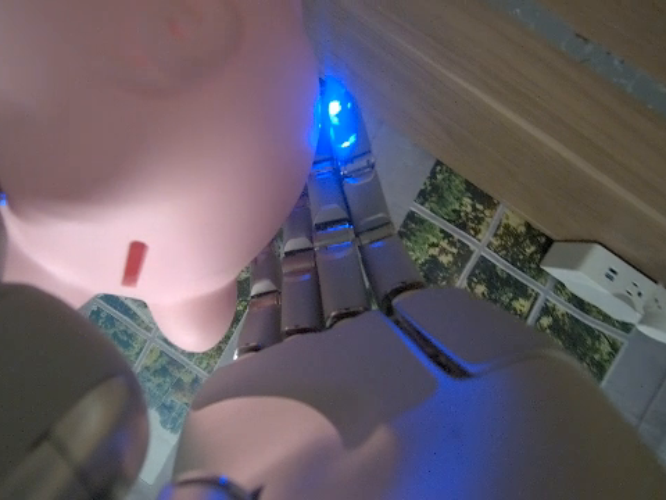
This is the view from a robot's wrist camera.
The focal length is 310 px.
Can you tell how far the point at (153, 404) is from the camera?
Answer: It's roughly 0.472 meters from the lens.
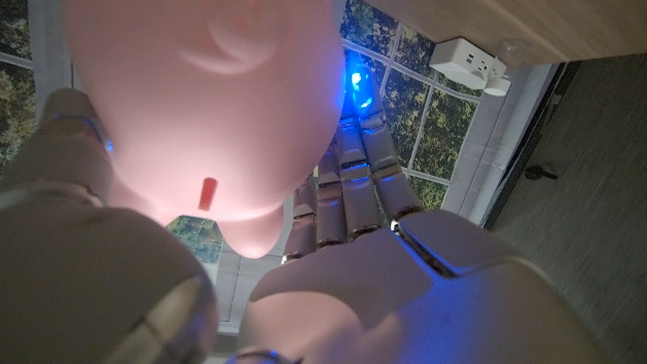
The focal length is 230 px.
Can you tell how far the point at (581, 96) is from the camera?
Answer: It's roughly 1.310 meters from the lens.
